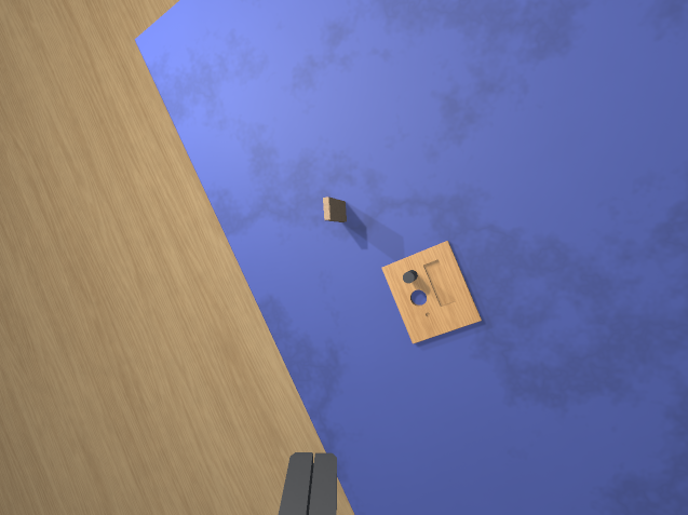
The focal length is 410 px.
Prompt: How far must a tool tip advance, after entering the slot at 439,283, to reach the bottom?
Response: ~5 mm

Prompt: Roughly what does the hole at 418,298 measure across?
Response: ~19 mm

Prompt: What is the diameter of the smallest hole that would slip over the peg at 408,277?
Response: ~13 mm

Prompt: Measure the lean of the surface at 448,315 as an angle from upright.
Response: ~90 deg

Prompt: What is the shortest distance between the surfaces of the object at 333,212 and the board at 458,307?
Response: ~71 mm

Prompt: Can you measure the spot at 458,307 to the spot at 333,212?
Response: ~177 mm

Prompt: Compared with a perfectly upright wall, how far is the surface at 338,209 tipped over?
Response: ~0 deg

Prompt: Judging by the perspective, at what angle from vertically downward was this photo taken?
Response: ~18 deg

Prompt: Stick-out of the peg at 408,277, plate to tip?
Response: ~27 mm

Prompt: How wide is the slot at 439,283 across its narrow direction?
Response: ~18 mm

